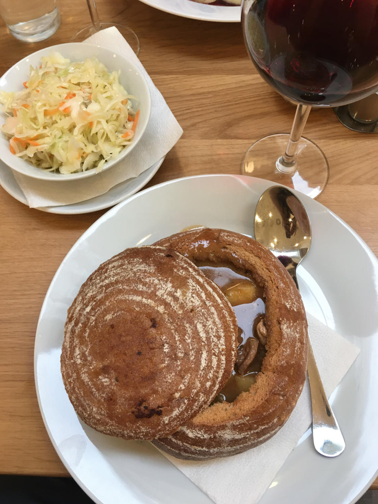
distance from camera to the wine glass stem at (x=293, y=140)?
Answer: 424mm
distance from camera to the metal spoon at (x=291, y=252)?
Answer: 414mm
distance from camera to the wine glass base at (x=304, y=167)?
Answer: 460mm
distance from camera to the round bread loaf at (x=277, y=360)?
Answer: 352mm
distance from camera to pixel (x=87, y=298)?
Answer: 366mm
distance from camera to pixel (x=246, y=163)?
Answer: 466mm
